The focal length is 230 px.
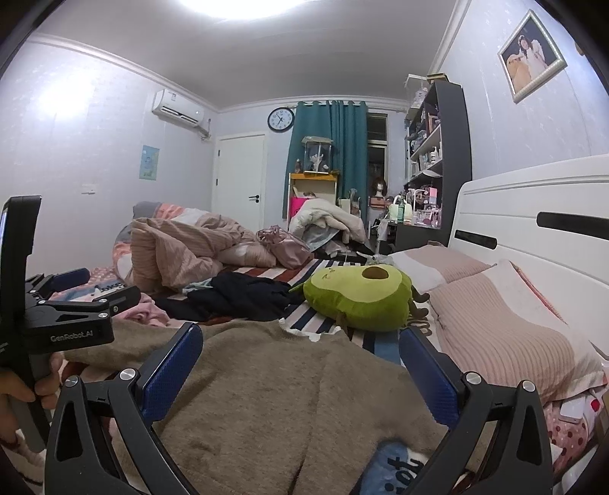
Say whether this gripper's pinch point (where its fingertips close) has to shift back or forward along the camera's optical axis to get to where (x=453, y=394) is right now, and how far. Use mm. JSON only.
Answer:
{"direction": "back", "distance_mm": 71}

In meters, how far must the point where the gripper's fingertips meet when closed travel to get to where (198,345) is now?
0.058

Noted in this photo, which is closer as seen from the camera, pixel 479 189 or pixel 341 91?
pixel 479 189

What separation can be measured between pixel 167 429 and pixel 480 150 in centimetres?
197.4

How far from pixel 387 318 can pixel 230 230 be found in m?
0.905

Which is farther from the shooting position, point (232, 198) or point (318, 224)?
point (232, 198)

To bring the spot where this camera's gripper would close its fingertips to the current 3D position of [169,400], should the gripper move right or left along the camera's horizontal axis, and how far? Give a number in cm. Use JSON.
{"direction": "left", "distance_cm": 5.4}

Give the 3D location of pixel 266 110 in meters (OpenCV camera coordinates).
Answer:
(-0.496, -2.315, 3.114)

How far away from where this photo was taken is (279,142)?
10.464ft

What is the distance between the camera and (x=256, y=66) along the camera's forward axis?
212.5 centimetres

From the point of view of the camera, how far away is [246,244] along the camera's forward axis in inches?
50.03

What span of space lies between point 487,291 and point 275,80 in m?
3.259

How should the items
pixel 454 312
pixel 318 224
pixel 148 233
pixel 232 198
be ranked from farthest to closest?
pixel 232 198
pixel 318 224
pixel 148 233
pixel 454 312

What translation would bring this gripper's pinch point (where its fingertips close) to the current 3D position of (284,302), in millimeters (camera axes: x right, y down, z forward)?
(-45, 108, 619)

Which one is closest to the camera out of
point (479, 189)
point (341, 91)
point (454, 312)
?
point (454, 312)

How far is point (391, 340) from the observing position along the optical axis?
57.5 centimetres

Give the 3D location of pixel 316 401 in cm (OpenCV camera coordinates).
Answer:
(3.1, 23.9, 33.8)

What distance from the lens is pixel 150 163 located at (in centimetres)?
223.7

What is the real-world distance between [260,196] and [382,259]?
8.187 ft

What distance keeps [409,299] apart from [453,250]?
821 millimetres

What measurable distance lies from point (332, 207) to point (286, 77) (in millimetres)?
1989

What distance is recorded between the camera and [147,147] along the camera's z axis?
212.2cm

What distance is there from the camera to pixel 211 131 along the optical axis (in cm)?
322.8

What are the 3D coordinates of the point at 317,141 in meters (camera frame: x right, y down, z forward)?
(0.253, -1.537, 2.806)

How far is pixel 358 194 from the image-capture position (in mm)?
2942

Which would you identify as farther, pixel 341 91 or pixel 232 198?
pixel 232 198

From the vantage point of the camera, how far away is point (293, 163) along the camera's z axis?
3.071m
